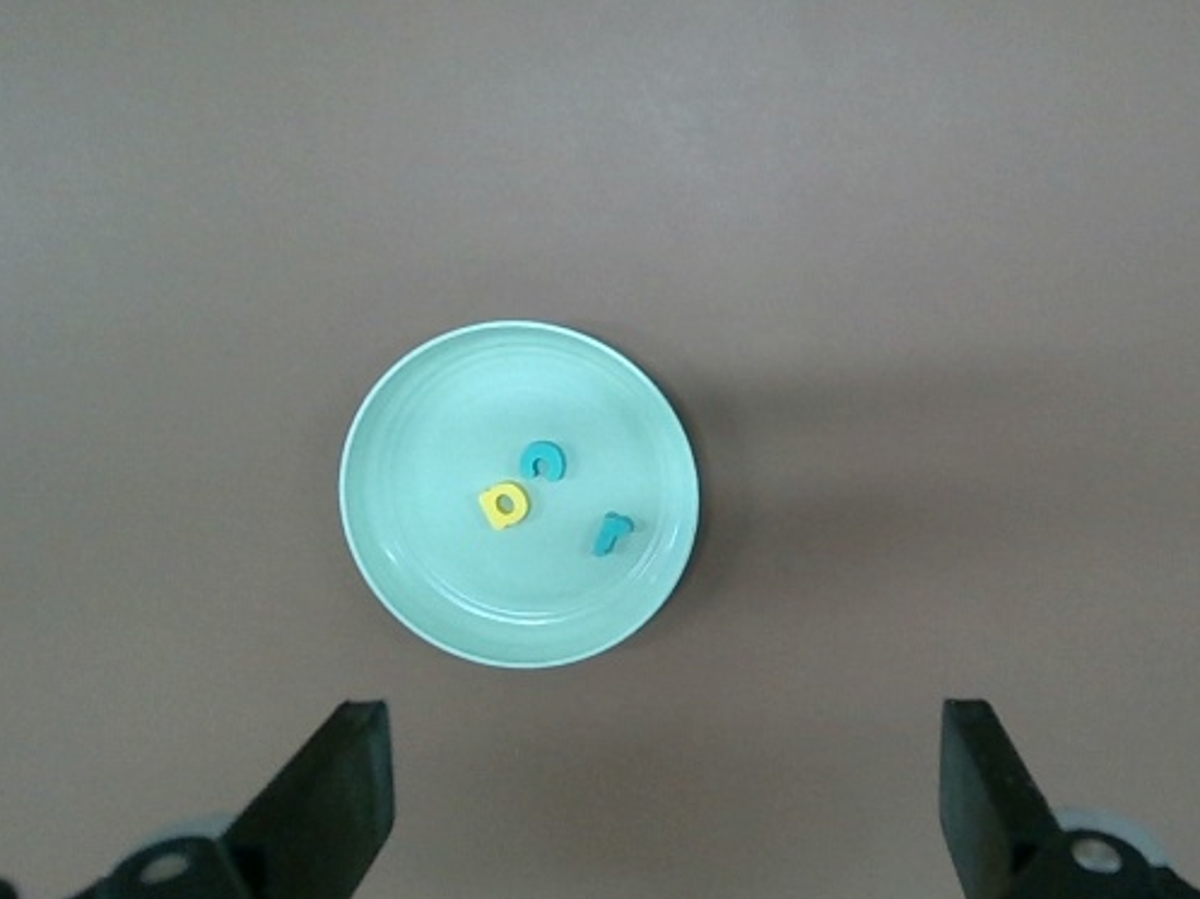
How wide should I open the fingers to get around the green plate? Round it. About 20 centimetres, judging by the image.
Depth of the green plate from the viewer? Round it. I'd say 54 centimetres.
